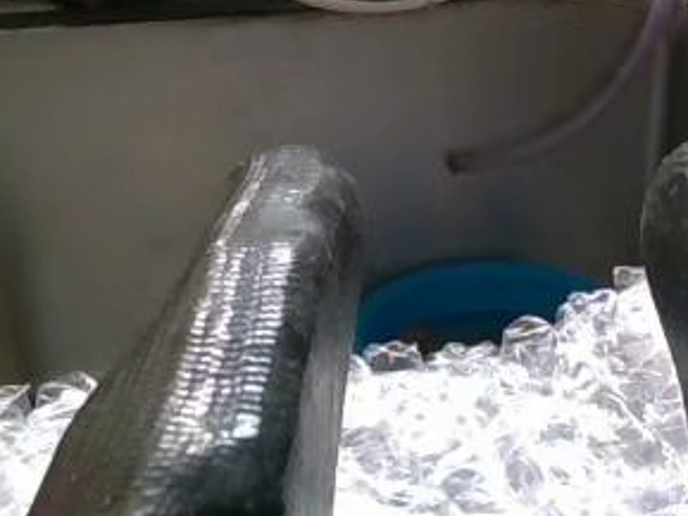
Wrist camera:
Tell me the distance between the camera and the spot at (129, 379).
Options: 20 centimetres | 12 centimetres | 7 centimetres | 35 centimetres

7 centimetres

The spot at (327, 227) to the spot at (601, 395), how far?
Options: 6 centimetres | 11 centimetres

6 centimetres

depth from camera for the spot at (601, 395)
Options: 8 centimetres | 13 centimetres | 20 centimetres | 32 centimetres

13 centimetres

Could you estimate how far the spot at (327, 227) is from the camera?
Options: 9 centimetres | 16 centimetres

9 centimetres

I'd like to know which is nearer the camera: the spot at (101, 191) or the spot at (520, 360).
Options: the spot at (101, 191) | the spot at (520, 360)

the spot at (520, 360)

Between the spot at (248, 365) and the spot at (260, 139), which is at greater depth?
Options: the spot at (248, 365) | the spot at (260, 139)

the spot at (260, 139)

